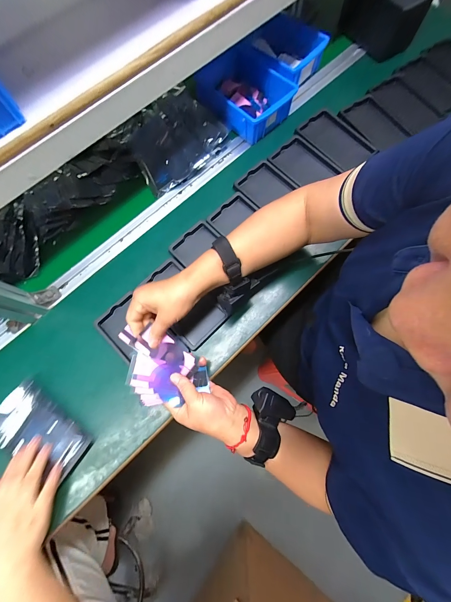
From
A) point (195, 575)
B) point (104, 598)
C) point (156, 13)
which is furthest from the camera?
point (195, 575)

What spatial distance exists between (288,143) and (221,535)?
4.362ft

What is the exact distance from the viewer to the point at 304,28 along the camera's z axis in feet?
1.937

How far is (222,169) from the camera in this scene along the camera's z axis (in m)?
0.571

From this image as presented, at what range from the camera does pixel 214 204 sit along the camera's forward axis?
0.550 m

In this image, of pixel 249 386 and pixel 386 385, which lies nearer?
pixel 386 385

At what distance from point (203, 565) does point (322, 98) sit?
1559 mm

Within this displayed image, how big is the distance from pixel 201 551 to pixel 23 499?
36.94 inches

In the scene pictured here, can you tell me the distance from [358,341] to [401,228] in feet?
0.399

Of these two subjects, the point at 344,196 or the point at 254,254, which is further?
the point at 254,254

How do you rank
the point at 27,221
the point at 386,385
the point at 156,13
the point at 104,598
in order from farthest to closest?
the point at 104,598
the point at 27,221
the point at 156,13
the point at 386,385

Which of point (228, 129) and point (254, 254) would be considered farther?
point (228, 129)

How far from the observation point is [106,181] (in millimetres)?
550

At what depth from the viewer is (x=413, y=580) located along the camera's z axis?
18.4 centimetres

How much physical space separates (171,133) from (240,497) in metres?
1.250

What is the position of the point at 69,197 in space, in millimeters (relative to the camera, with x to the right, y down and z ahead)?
(-310, -205, 512)

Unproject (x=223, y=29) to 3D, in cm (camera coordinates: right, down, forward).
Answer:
(-0.3, -39.9, 37.9)

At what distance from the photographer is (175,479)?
1025mm

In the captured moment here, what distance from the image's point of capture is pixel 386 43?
0.614 m

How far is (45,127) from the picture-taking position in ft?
1.024

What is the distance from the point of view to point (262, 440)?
1.160ft

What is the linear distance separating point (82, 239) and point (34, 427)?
34.8 centimetres

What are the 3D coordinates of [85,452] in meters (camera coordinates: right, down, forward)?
(-0.223, 0.241, 0.411)
